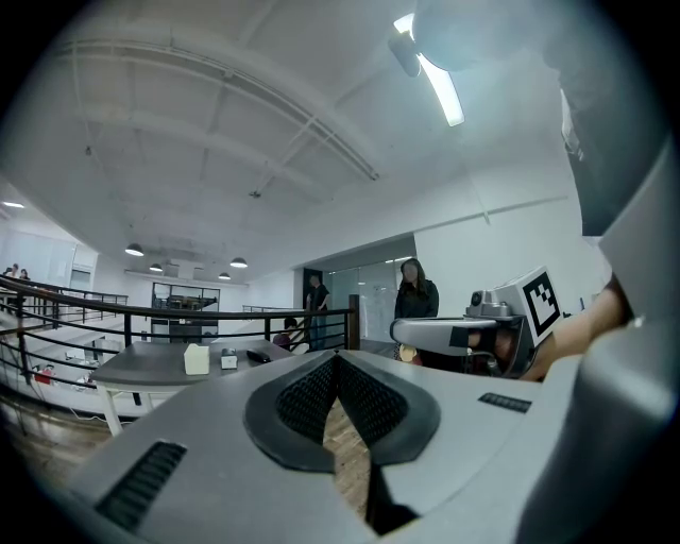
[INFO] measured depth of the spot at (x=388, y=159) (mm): 2371
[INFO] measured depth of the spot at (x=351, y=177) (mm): 3053
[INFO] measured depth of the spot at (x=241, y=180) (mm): 2894
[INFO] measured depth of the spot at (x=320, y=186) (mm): 3257
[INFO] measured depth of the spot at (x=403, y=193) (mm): 2437
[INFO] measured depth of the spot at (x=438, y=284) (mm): 1994
